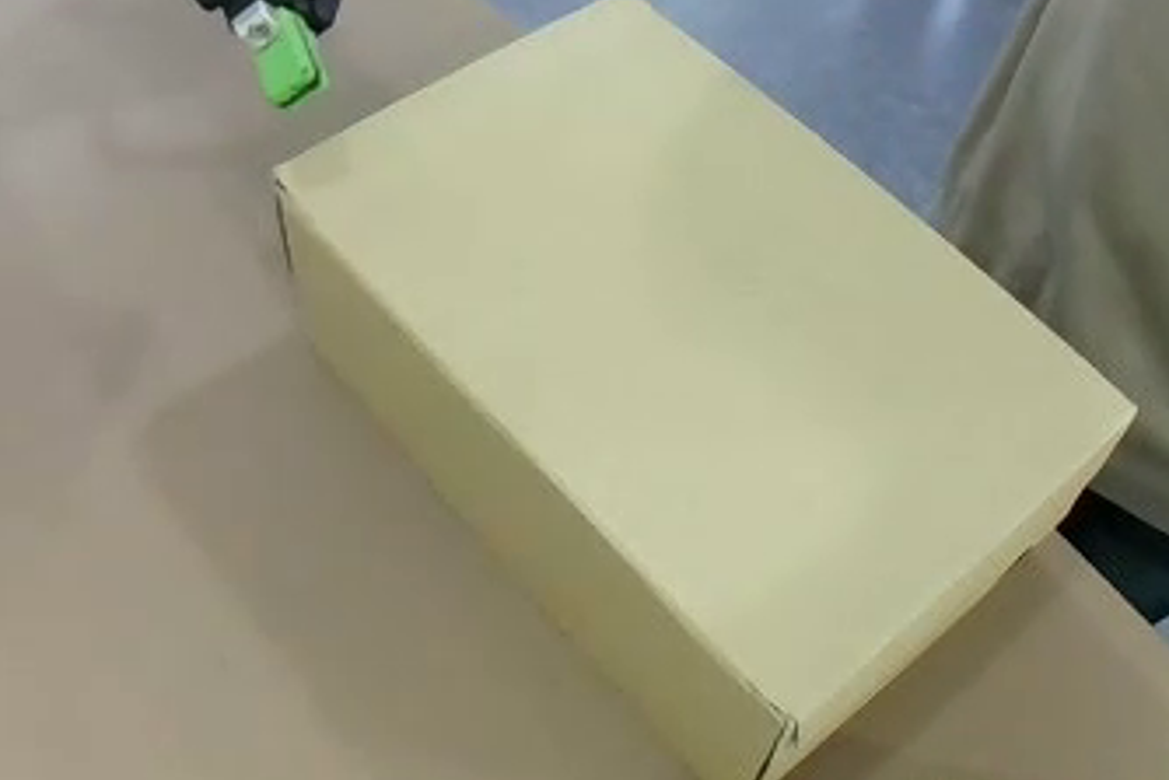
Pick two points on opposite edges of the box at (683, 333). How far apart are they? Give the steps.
True size ≈ 23.7 cm
Edges: (476, 526), (858, 171)
Size in the image = sqrt((858 - 476)^2 + (526 - 171)^2) = 521 px
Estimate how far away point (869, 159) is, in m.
2.05
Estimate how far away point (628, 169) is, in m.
0.56
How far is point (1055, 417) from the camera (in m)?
0.50
